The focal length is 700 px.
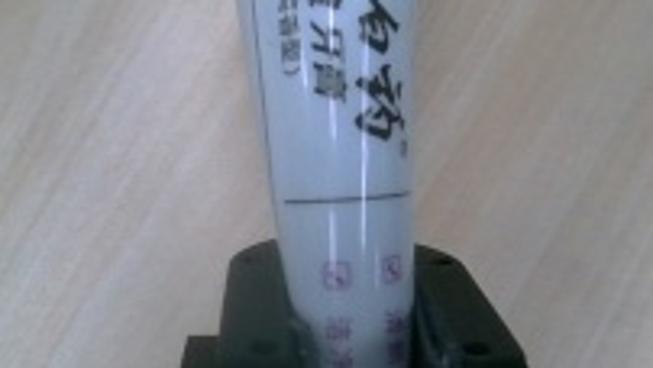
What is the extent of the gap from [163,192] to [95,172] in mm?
15

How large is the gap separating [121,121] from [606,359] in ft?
0.400

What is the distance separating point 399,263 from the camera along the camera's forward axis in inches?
3.17

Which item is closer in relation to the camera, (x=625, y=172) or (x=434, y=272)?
(x=434, y=272)

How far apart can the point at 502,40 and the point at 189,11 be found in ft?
0.236

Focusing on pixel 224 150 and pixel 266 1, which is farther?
pixel 224 150

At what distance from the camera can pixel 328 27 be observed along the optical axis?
77 mm

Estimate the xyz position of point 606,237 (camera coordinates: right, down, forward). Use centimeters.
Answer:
(6.4, 1.3, 16.6)

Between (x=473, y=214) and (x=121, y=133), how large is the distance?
0.081 meters

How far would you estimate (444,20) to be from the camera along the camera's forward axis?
16.8 cm

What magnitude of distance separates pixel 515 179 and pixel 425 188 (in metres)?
0.021

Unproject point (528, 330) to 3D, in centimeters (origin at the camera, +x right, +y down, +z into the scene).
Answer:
(4.5, 3.4, 16.0)

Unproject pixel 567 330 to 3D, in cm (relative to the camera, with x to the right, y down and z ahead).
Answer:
(5.4, 3.4, 16.1)

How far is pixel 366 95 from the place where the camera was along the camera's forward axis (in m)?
0.078

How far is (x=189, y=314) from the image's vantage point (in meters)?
0.150

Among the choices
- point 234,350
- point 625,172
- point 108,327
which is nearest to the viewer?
point 234,350

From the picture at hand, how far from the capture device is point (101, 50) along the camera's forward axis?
0.155 m

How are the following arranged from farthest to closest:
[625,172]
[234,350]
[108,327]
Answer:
[625,172], [108,327], [234,350]

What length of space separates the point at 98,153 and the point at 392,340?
9.5 cm

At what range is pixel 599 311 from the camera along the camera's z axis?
163 mm

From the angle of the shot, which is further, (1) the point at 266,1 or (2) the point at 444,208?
(2) the point at 444,208

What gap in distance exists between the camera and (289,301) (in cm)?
8.3

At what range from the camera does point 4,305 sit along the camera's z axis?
0.145m
